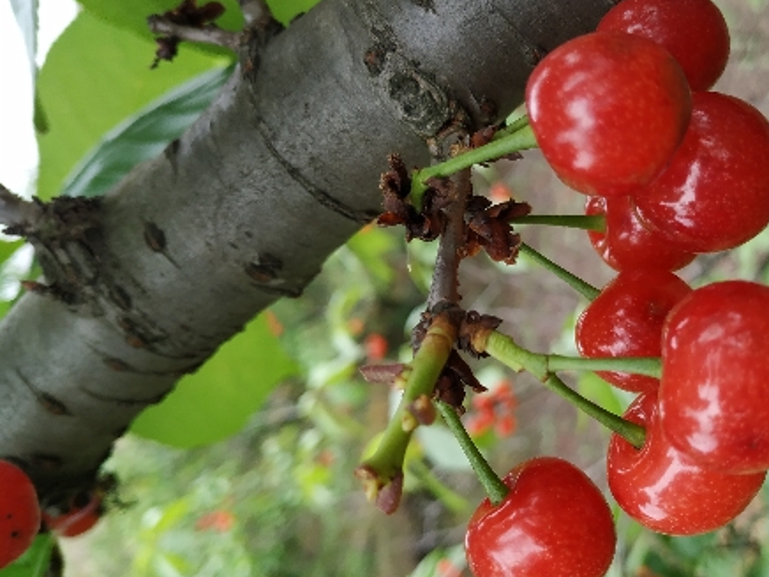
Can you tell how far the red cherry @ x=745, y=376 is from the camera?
about 12.9 cm
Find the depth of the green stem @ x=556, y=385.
about 13.3 cm
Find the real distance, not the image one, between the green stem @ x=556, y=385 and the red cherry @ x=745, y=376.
about 2.1 cm
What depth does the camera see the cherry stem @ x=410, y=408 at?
about 12.0 cm
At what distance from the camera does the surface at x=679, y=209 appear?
about 14.5 cm
